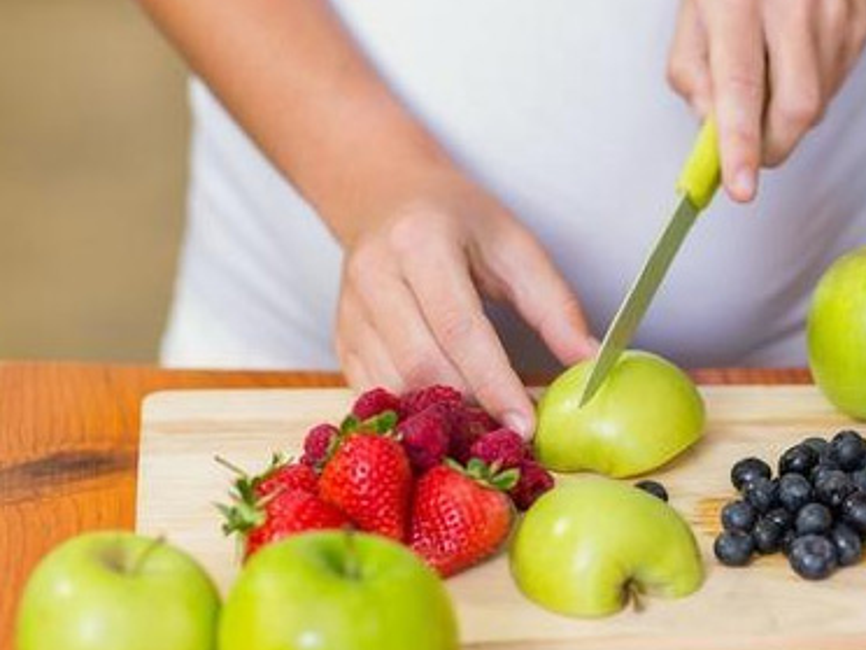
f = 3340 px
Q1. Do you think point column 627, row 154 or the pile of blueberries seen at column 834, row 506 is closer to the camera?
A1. It looks like the pile of blueberries seen at column 834, row 506 is nearer.

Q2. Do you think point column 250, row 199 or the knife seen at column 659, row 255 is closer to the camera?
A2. It looks like the knife seen at column 659, row 255 is nearer.

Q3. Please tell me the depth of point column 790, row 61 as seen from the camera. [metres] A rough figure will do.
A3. About 1.29 m.

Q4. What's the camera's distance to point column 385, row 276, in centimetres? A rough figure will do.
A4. The camera is 128 cm from point column 385, row 276.

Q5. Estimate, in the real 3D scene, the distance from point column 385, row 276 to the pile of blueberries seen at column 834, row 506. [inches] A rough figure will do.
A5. About 9 in apart.

